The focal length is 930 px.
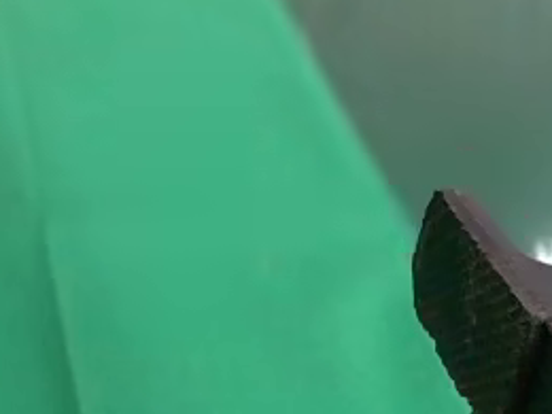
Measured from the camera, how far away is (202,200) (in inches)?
32.03

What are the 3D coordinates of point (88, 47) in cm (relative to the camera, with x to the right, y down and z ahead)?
(-19.2, -16.3, 92.6)

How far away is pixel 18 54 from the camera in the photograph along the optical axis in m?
0.90

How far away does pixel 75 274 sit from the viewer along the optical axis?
0.73 metres

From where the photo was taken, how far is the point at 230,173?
0.84 metres

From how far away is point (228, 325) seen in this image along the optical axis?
28.96 inches

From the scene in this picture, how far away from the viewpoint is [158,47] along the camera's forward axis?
3.099 ft

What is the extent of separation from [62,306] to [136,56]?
32.1cm

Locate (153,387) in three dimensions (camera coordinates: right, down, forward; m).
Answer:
(-0.092, 0.133, 0.689)

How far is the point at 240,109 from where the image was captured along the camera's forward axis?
90.4 cm

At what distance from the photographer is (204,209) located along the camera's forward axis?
31.85 inches

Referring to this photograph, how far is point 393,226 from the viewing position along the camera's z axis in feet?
2.77

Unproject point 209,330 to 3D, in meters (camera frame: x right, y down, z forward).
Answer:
(-0.054, 0.095, 0.730)
